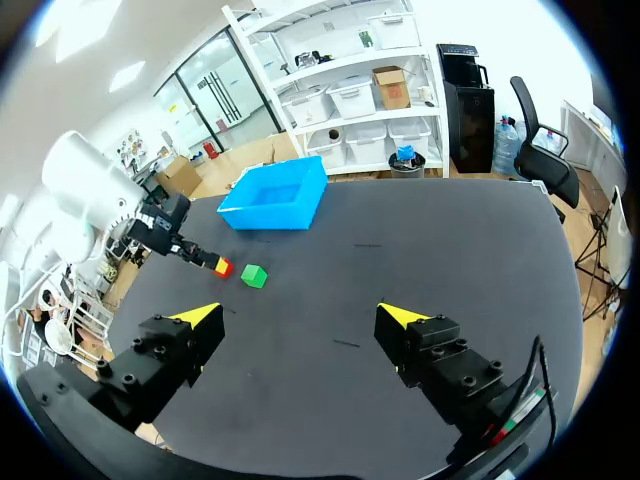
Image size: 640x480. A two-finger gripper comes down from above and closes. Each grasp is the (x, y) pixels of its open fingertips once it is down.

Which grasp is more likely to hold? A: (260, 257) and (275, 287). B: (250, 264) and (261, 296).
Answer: B

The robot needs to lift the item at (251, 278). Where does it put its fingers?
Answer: [[248, 293], [265, 265]]

